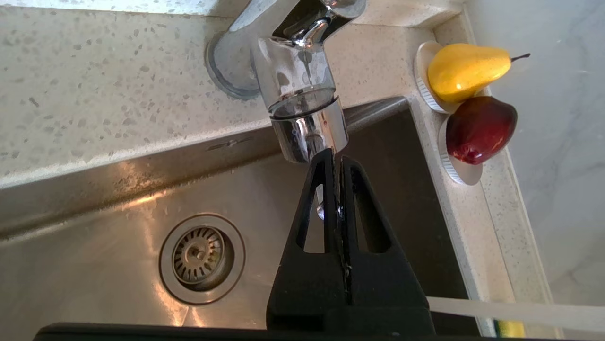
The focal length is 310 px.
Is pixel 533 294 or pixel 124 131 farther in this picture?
pixel 533 294

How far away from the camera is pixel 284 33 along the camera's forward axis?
0.186m

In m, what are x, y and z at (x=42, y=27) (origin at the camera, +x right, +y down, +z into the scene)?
(-0.139, -0.078, 0.162)

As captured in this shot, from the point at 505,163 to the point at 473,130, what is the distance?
0.114 meters

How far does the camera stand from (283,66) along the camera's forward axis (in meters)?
0.188

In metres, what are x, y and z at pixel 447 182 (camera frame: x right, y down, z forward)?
(0.197, 0.012, 0.417)

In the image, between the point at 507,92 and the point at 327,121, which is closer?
the point at 327,121

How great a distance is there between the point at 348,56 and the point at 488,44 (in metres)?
0.259

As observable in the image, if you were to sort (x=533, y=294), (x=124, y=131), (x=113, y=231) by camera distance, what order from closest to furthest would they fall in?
(x=124, y=131) → (x=113, y=231) → (x=533, y=294)

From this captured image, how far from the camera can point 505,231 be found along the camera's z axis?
0.474 meters

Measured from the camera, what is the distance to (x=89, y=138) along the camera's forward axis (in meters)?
0.165

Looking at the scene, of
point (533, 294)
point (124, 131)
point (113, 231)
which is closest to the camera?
point (124, 131)

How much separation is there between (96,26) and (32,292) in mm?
280

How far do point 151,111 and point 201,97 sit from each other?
3.6cm

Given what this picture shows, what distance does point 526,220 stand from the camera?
460 mm

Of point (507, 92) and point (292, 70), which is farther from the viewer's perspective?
point (507, 92)

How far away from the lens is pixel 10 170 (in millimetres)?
142

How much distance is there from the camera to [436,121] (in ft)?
1.381

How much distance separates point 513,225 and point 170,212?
0.500 meters

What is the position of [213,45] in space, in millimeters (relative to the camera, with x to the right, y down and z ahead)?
(-65, -94, 223)

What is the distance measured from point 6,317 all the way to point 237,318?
0.244 m

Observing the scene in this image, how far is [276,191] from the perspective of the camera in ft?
1.635

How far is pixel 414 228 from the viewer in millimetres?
459
